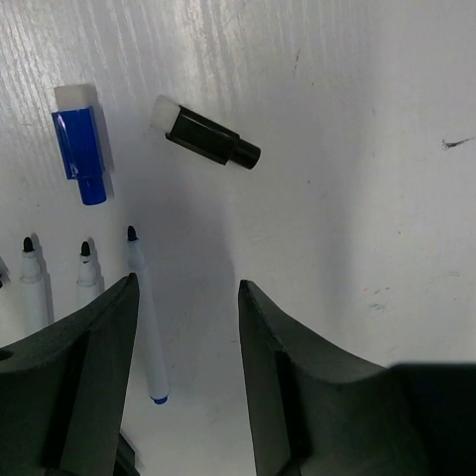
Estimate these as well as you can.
What's the end-to-end length of the blue cap at (76, 133)?
33 millimeters
The white-barrelled pen at (87, 283) or the blue cap at (76, 133), farther from camera?
the white-barrelled pen
how far between the white pen at (147, 322) and the blue cap at (76, 133)
86 millimeters
Could you tell me the width of the blue cap at (76, 133)?
12 millimeters
